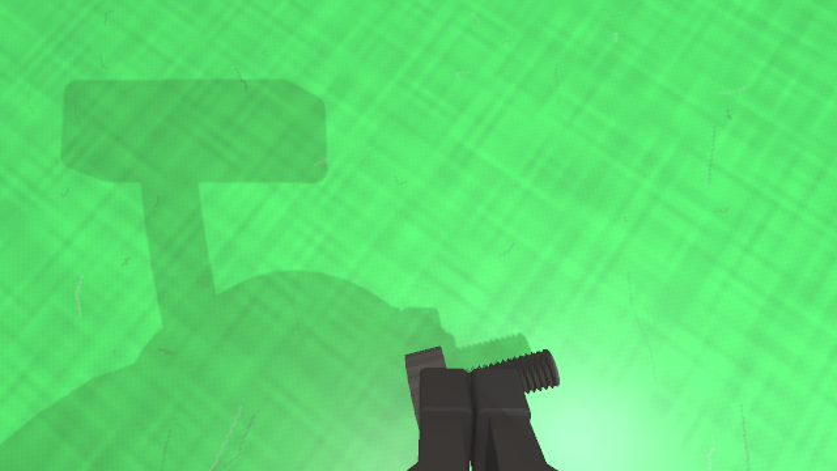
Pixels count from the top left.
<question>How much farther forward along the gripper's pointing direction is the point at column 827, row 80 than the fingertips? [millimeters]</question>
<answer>91 mm from the fingertips.</answer>
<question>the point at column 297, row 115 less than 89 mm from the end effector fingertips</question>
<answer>No.</answer>
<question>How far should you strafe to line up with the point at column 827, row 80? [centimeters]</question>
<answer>Estimate: 14.1 cm to the right.</answer>
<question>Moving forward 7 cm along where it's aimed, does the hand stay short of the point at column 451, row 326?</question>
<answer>No.</answer>
